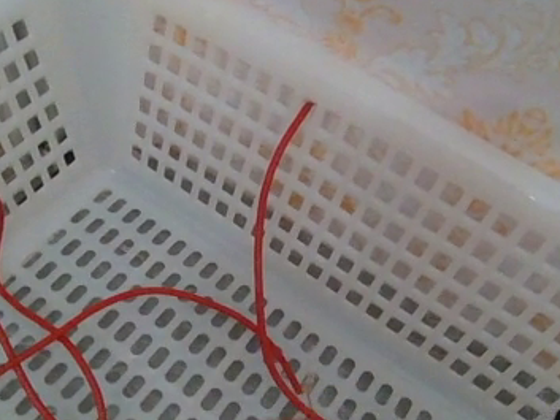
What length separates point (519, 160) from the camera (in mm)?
222

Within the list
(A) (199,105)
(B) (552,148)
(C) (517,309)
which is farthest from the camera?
(A) (199,105)

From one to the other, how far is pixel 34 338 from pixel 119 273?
47 mm

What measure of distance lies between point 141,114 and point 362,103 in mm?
110

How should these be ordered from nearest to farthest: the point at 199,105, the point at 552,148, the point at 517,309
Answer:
the point at 552,148, the point at 517,309, the point at 199,105

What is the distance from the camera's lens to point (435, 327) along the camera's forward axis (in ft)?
0.87

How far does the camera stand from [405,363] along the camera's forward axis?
10.82 inches

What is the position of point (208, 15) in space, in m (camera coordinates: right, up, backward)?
(-0.029, 0.078, -0.247)

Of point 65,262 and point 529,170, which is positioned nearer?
point 529,170

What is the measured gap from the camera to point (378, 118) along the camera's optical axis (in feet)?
0.76

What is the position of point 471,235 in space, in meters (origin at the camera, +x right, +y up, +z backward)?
(0.070, -0.009, -0.236)

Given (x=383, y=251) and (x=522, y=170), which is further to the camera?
(x=383, y=251)

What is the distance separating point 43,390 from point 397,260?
15.4cm

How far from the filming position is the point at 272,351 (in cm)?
26.5

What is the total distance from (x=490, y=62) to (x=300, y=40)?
0.07 m

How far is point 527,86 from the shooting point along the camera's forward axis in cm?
20.6

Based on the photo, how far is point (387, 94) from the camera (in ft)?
0.77

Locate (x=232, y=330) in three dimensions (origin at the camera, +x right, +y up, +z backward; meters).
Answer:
(-0.021, -0.053, -0.274)

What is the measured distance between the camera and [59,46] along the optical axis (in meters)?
0.26

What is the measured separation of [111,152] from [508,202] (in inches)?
7.26

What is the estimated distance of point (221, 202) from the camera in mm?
299

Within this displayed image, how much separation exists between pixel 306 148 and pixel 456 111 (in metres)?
0.06

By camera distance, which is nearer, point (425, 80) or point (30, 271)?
point (425, 80)
